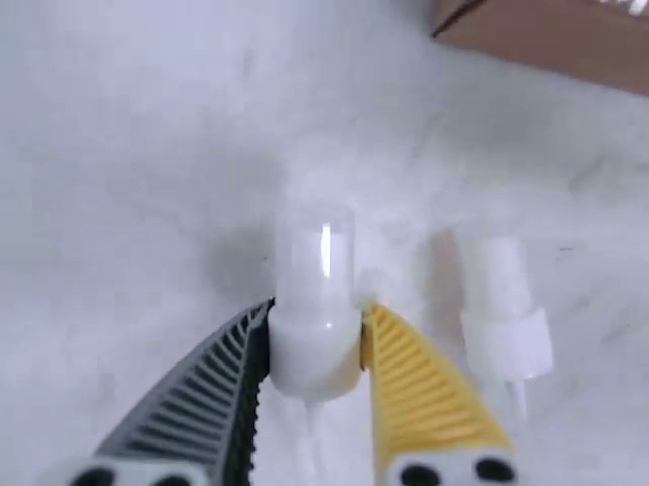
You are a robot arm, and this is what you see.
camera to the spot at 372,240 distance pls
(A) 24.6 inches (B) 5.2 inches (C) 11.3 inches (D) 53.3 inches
B
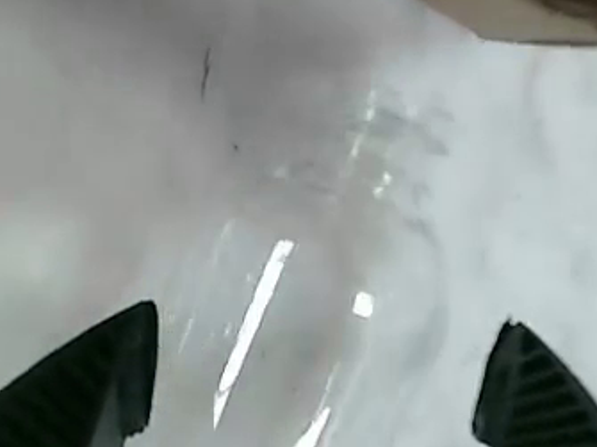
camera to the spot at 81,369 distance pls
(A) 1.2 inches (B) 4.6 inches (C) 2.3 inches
B
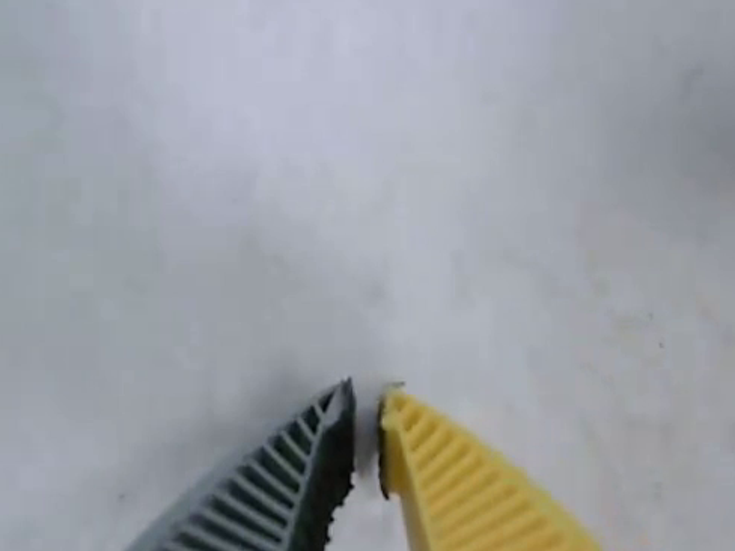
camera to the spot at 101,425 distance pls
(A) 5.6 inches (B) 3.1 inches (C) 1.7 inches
A
